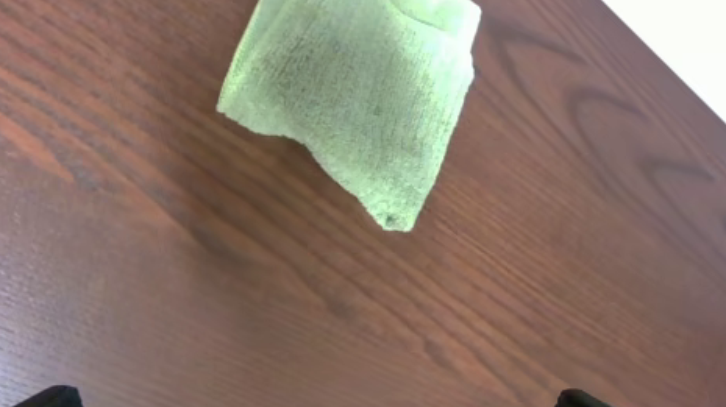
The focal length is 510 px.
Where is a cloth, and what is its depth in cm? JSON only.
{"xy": [350, 75], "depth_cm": 29.3}
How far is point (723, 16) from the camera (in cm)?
42.9
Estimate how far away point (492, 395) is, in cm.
37.0
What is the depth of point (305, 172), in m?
0.316
